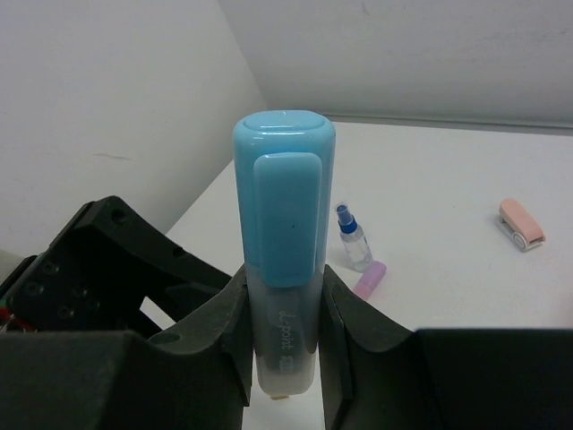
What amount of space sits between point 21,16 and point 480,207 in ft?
2.582

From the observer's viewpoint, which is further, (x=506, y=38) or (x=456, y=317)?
(x=506, y=38)

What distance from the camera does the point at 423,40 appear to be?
0.635m

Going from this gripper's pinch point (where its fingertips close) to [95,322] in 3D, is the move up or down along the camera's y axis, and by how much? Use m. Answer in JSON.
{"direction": "down", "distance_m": 0.021}

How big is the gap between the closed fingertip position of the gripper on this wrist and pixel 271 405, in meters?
0.359

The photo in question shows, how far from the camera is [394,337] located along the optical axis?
7.3cm

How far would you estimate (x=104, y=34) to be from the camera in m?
0.667

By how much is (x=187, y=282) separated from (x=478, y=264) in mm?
418

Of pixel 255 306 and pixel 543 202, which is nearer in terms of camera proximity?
pixel 255 306

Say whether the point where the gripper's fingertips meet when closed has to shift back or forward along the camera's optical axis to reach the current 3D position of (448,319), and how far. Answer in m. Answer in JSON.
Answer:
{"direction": "forward", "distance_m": 0.280}

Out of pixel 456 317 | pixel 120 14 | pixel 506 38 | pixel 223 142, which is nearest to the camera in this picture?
pixel 456 317

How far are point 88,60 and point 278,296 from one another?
2.429 ft

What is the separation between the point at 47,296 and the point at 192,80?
0.797m

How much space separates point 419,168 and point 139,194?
0.598 m

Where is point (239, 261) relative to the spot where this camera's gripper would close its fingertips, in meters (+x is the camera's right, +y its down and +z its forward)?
(-0.089, 0.054, 0.476)

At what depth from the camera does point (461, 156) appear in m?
0.597

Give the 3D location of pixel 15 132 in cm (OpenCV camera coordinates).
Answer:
(-47.3, -14.7, 59.9)

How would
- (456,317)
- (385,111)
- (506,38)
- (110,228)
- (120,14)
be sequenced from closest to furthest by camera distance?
(110,228) → (456,317) → (506,38) → (120,14) → (385,111)

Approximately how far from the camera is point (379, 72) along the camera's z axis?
73.2cm

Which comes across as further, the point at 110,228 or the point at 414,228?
the point at 414,228

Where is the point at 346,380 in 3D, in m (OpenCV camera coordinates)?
(0.011, 0.032, 0.069)

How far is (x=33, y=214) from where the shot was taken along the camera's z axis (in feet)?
2.120

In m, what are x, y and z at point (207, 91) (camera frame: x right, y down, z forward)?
(-0.207, -0.310, 0.866)

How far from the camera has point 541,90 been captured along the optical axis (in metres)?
0.583

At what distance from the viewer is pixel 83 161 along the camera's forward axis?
27.20 inches

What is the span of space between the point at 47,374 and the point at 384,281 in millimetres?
494

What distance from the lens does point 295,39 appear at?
0.796m
